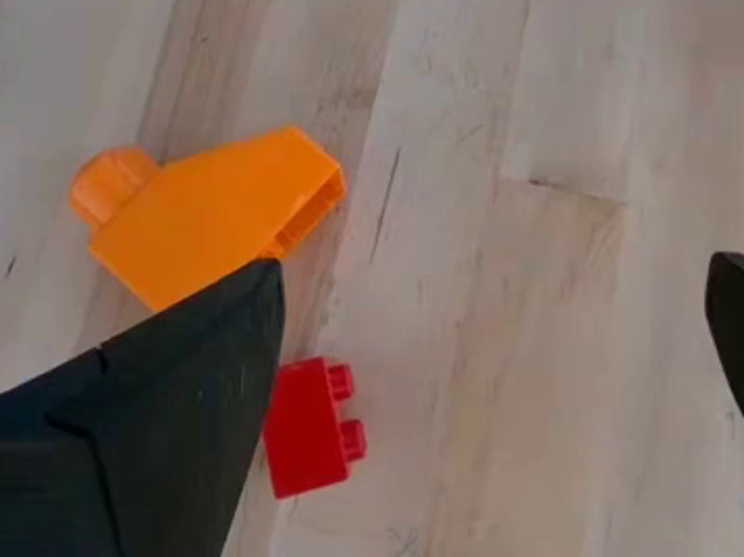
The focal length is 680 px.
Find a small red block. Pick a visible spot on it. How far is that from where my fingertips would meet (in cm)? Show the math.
Where the fingertips would meet: pixel (513, 296), depth ~ 10.9 cm
Small red block: pixel (306, 429), depth ~ 17.5 cm
Forward = object depth - fingertip depth = 17.5 - 10.9 = 6.6 cm
Right of the fingertips ~ -4.7 cm
Down from the fingertips ~ 4.6 cm
Distance = sqrt(forward**2 + right**2 + down**2) = sqrt(6.6**2 + (-4.7)**2 + 4.6**2) = 9.3 cm
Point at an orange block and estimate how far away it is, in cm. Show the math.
Position in the image: (213, 215)
Edges: (91, 249), (321, 148)
Span in pixels = sqrt((321 - 91)**2 + (249 - 148)**2) = 251 px
Actual span ~ 6.8 cm
Depth = focal length * actual span / span in pixels = 680 * 6.8 / 251 = 18.4 cm
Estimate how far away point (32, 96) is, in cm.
22.5
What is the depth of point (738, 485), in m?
0.209
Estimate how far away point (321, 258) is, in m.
0.218
